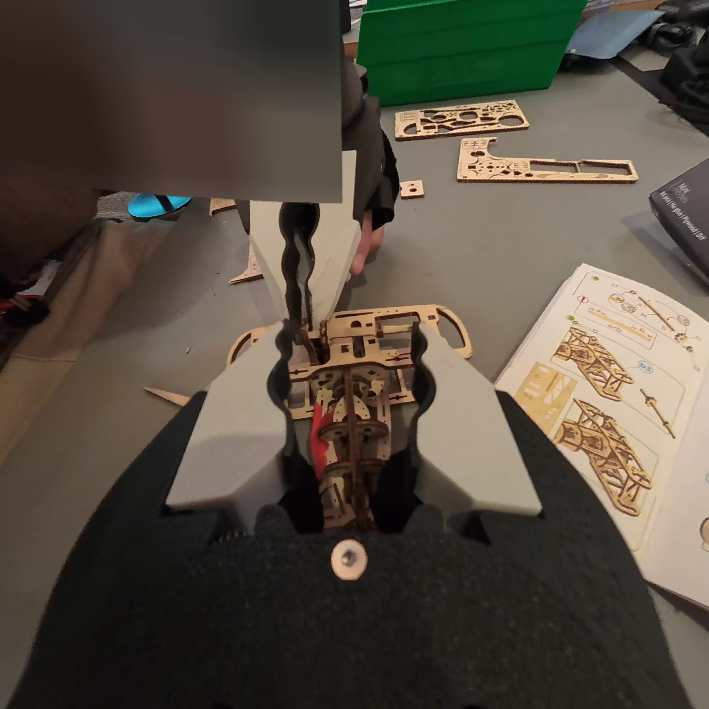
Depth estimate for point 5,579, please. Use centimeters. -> 15.5
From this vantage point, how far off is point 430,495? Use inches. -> 2.8
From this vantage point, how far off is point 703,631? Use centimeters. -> 11.8
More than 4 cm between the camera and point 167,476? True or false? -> true
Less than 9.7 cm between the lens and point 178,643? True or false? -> true
